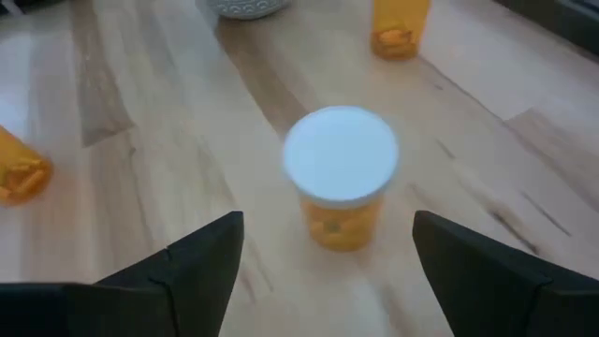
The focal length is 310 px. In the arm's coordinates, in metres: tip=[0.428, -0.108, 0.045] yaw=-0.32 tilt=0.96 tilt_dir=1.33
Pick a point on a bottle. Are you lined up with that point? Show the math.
Bottle: pixel (398, 14)
Spot straight below the gripper: (333, 269)
Error right in the image: about 0.054 m
Error up in the image: about 0.163 m
Image right, in the arm's axes = (cos(yaw), sin(yaw)) = (cos(-0.32), sin(-0.32)) = (0.949, -0.315)
Image up, in the arm's axes = (-sin(yaw), cos(yaw)) = (0.315, 0.949)
Move = error right * image right + error up * image up = 0.054 * (0.949, -0.315) + 0.163 * (0.315, 0.949) = (0.103, 0.138) m
Target = tip + move = (0.428, -0.108) + (0.103, 0.138) = (0.531, 0.030) m
Distance to move = sqrt(0.103^2 + 0.138^2) = 0.172 m
Lined up (within 0.02 m)? 0.172 >= 0.02, so no
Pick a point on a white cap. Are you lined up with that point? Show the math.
White cap: pixel (342, 146)
Spot straight below the gripper: (333, 269)
Error right in the image: about 0.006 m
Error up in the image: about 0.027 m
Image right, in the arm's axes = (cos(yaw), sin(yaw)) = (cos(-0.32), sin(-0.32)) = (0.949, -0.315)
Image up, in the arm's axes = (-sin(yaw), cos(yaw)) = (0.315, 0.949)
Move = error right * image right + error up * image up = 0.006 * (0.949, -0.315) + 0.027 * (0.315, 0.949) = (0.014, 0.024) m
Target = tip + move = (0.428, -0.108) + (0.014, 0.024) = (0.442, -0.084) m
Distance to move = sqrt(0.014^2 + 0.024^2) = 0.028 m
Lined up (within 0.02 m)? 0.028 >= 0.02, so no
